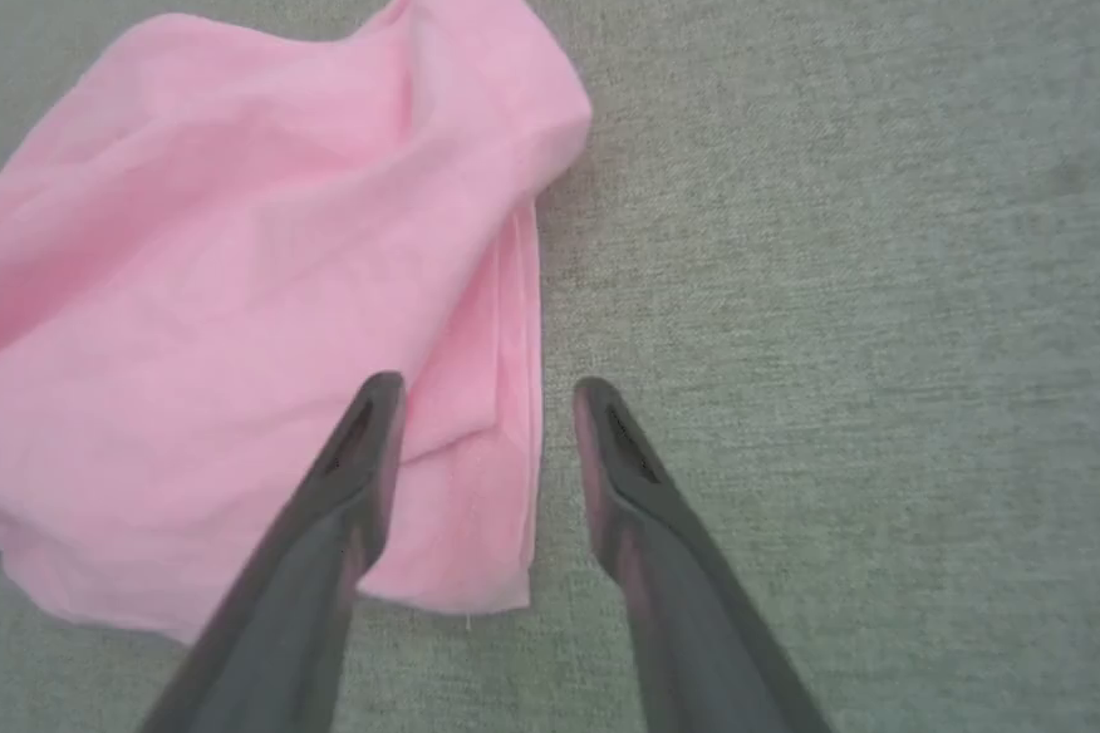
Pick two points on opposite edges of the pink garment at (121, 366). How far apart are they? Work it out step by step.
True span ≈ 17.1 cm
Endpoints: (89, 622), (166, 16)
Apparent span = √((166 - 89)² + (622 - 16)²) = 611 px
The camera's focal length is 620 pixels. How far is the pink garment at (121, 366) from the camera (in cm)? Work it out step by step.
Depth = focal length · true span / apparent span = 620 · 17.1 / 611 = 17.4 cm
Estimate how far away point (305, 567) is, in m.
0.07
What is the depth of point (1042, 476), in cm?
9.6
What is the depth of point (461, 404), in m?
0.13
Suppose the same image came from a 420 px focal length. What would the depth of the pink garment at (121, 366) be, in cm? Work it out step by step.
Depth = focal length · true span / apparent span = 420 · 17.1 / 611 = 11.8 cm
